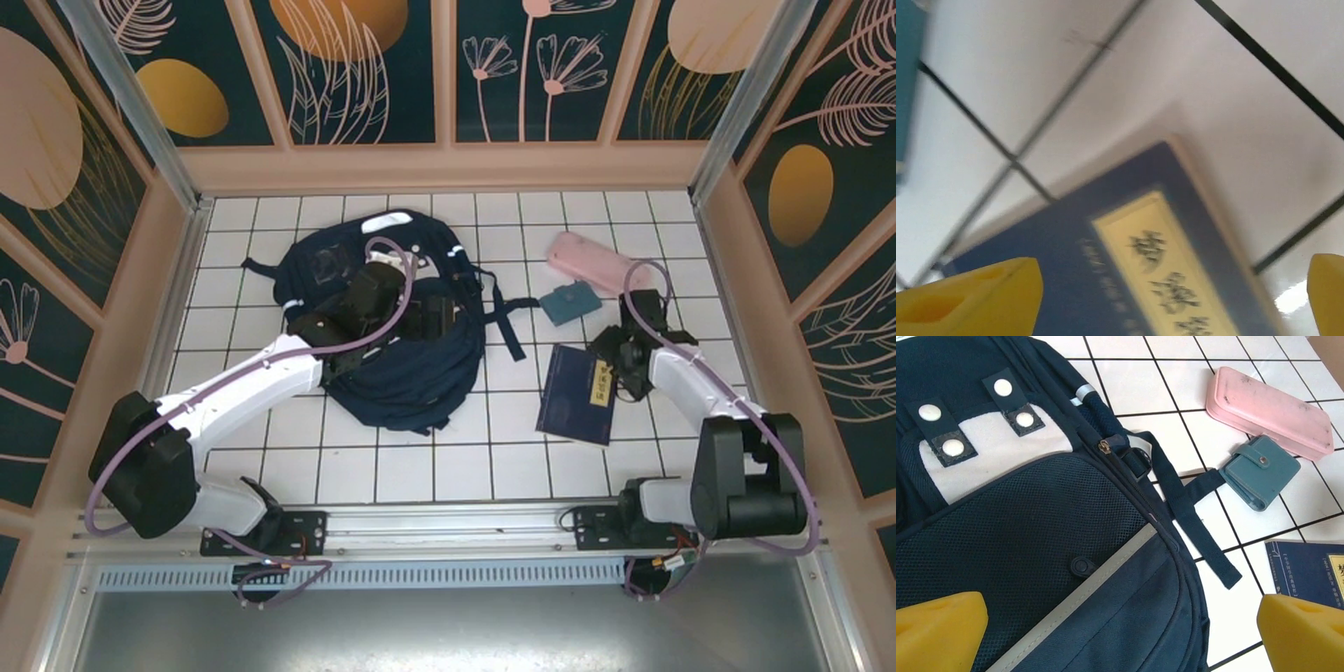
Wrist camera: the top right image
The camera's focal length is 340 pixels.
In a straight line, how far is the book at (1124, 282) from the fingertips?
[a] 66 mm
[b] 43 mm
[b]
